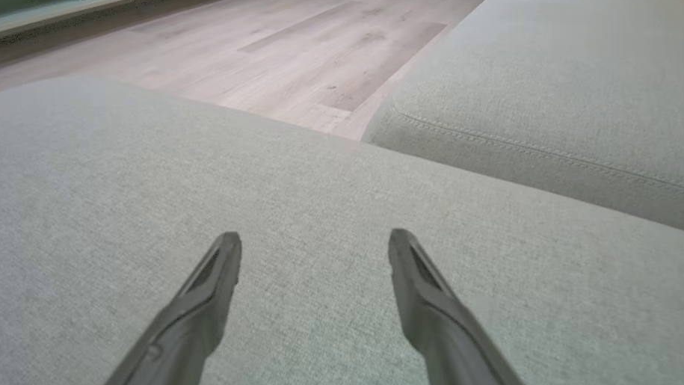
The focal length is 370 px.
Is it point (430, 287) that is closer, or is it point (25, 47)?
point (430, 287)

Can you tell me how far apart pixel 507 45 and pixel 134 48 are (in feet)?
5.514

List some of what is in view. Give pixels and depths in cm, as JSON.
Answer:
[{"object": "pale wooden floor", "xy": [294, 40], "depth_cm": 177.1}]

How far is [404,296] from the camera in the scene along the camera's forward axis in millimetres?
90

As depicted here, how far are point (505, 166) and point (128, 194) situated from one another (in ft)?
1.203

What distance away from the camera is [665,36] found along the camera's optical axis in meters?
0.644

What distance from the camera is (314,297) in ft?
0.573

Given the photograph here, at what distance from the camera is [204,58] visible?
1.562m

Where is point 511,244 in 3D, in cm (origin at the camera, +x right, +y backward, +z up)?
(9.7, -21.8, -3.0)

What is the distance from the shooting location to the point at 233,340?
0.504 feet

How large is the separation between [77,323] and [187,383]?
0.132m

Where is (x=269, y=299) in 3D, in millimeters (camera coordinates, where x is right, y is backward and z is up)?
(-35, -172, -51)

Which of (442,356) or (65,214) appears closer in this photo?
(442,356)

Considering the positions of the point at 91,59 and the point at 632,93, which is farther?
the point at 91,59

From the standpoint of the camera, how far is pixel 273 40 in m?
1.766

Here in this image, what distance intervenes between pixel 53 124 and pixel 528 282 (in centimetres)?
40.4

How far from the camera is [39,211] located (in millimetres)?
217

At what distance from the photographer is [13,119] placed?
33.3 centimetres
